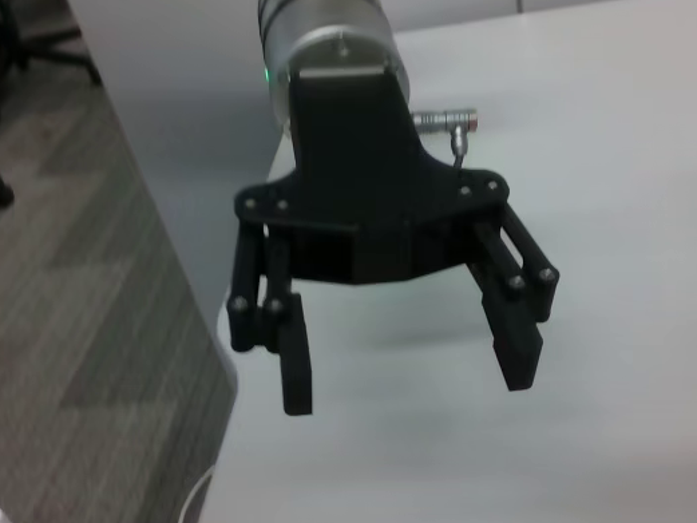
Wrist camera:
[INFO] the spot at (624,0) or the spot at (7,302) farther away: the spot at (7,302)
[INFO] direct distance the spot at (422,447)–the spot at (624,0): 0.51 meters
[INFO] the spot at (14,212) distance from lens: 2.27 meters
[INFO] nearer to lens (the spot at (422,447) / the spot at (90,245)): the spot at (422,447)
